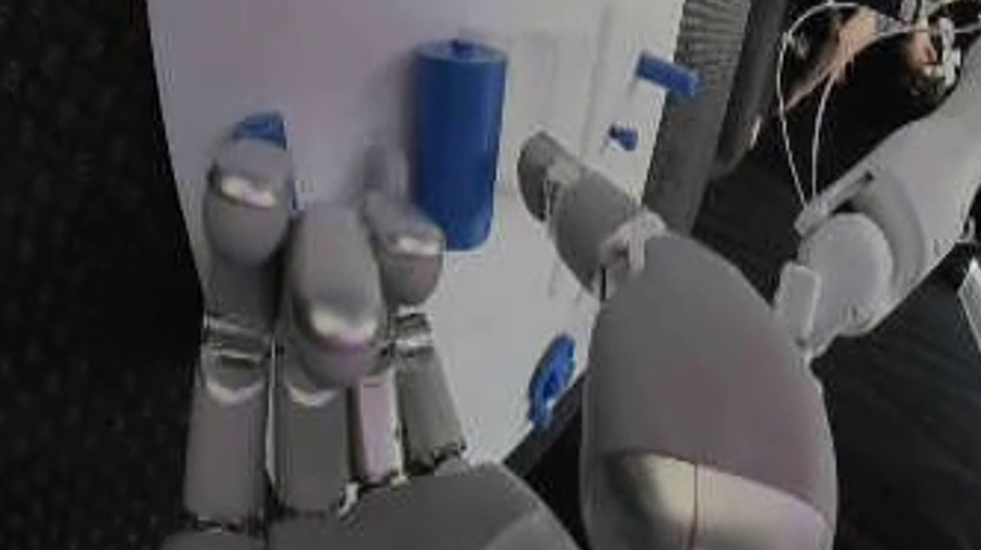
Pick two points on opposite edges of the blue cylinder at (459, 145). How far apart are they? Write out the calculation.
True span ~ 3.1 cm
Opposite edges: (410, 141), (498, 149)
Apparent span = sqrt((498 - 410)**2 + (149 - 141)**2) = 88 px
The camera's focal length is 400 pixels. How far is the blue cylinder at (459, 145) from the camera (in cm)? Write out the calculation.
Depth = focal length * true span / apparent span = 400 * 3.1 / 88 = 14.1 cm
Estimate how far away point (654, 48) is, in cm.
28.6
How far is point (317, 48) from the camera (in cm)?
11.3
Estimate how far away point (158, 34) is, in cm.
7.8
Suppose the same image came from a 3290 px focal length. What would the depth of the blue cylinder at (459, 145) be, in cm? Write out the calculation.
Depth = focal length * true span / apparent span = 3290 * 3.1 / 88 = 115.9 cm
